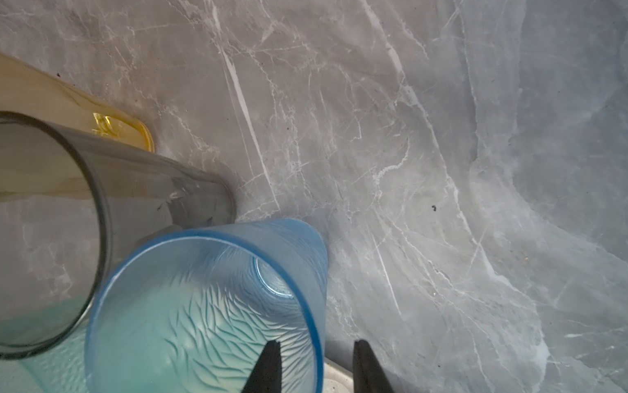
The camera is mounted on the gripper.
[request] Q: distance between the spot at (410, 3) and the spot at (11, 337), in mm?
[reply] 293 mm
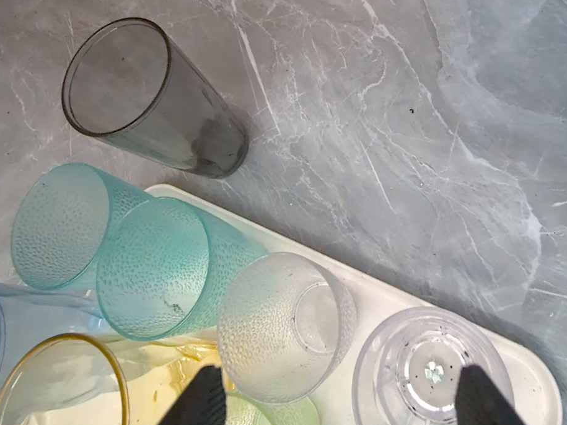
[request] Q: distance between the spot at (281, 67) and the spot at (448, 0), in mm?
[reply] 174 mm
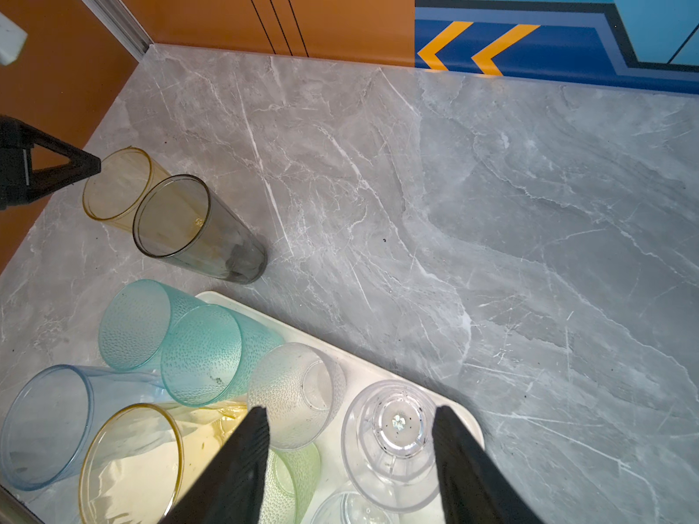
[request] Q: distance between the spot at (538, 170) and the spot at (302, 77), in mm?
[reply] 394 mm
